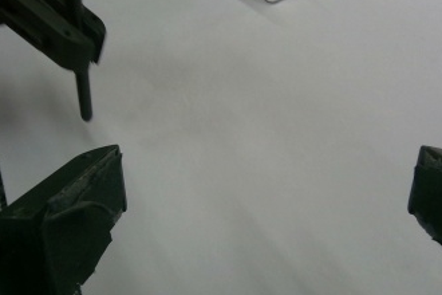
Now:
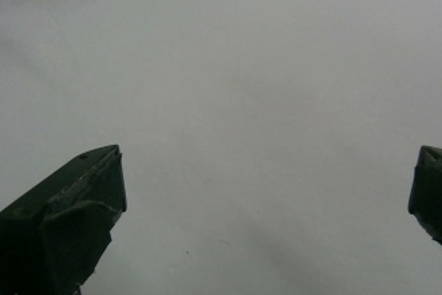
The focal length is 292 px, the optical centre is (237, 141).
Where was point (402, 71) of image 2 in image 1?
out of view
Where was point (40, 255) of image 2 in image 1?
on the gripper
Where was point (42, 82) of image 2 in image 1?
[170, 170]
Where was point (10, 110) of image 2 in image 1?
[139, 199]
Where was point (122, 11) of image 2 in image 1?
[252, 95]
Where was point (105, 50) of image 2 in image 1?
[233, 141]
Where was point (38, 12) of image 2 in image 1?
[171, 86]
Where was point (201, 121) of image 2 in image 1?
[337, 257]
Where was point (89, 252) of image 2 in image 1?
on the gripper
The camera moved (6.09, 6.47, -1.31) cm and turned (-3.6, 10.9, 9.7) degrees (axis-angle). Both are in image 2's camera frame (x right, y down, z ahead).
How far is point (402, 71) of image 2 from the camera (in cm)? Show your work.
In image 1: out of view, so can't triangulate
Depth ≈ 22.7 cm
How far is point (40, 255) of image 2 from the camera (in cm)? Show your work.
In image 1: it moves with the camera, so can't triangulate
Depth ≈ 5.7 cm
